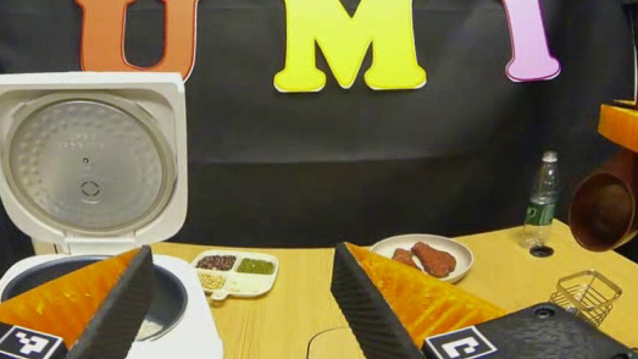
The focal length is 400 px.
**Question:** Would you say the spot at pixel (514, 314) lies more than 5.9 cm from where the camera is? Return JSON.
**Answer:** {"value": true}

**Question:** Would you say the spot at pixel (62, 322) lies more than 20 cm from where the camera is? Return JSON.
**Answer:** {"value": false}

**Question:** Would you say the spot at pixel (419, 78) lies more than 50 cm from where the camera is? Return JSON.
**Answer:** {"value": true}

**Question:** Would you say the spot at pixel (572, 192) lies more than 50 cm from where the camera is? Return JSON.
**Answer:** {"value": true}

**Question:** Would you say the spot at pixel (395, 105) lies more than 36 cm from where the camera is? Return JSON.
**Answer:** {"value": true}

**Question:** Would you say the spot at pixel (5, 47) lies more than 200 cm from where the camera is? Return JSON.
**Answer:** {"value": false}

